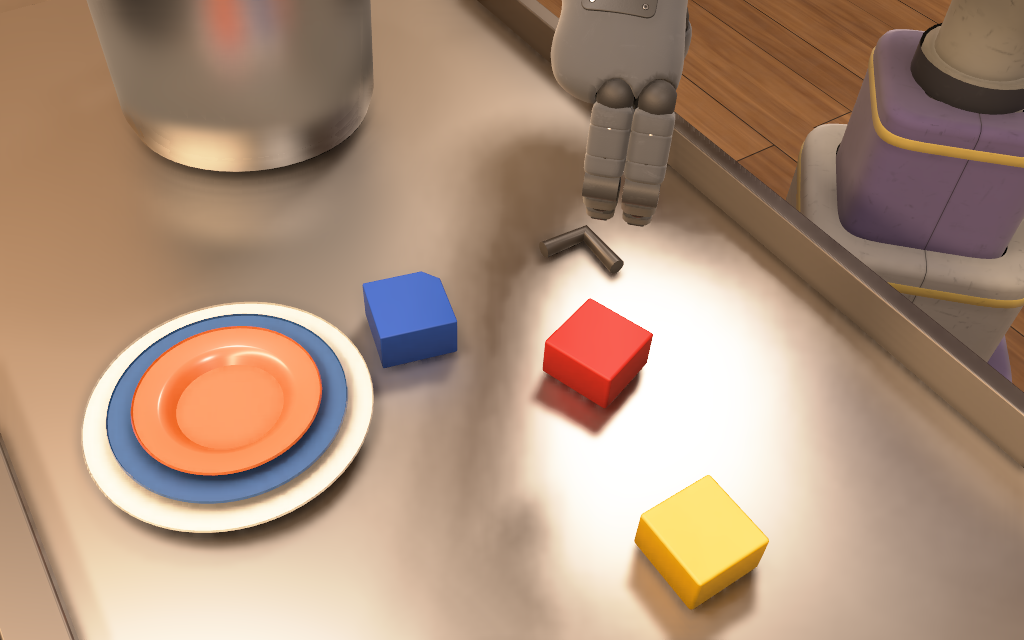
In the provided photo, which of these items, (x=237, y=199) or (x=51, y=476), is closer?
(x=51, y=476)

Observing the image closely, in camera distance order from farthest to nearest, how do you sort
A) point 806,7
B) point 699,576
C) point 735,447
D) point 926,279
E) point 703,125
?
point 806,7 > point 703,125 > point 926,279 > point 735,447 > point 699,576

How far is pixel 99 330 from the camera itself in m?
0.633

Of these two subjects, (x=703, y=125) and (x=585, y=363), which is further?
(x=703, y=125)

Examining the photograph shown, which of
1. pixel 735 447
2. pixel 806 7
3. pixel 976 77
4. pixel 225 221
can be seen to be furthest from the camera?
pixel 806 7

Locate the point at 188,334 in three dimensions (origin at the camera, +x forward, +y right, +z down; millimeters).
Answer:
(609, -204, 9)

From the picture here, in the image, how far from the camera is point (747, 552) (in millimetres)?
509

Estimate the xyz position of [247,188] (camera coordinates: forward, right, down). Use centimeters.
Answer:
(73.3, -20.0, -10.0)

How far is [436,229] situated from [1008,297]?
707mm

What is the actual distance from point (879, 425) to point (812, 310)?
100mm

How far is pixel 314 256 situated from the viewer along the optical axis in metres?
0.687

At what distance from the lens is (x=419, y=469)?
57.1 centimetres

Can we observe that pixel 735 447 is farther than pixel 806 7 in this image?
No

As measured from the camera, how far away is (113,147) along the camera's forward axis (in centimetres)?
75.9

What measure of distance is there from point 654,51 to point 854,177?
72.4cm

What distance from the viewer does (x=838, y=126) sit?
1.239 metres

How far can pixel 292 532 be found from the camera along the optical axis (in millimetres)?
540

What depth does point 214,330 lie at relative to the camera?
60.5cm

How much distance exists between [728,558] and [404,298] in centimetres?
25.7

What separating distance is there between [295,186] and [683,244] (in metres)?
0.296

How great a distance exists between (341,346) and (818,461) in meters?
0.303

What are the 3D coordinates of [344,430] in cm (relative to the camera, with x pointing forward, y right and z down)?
(57.1, -9.9, 6.5)

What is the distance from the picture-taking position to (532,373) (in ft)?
2.044
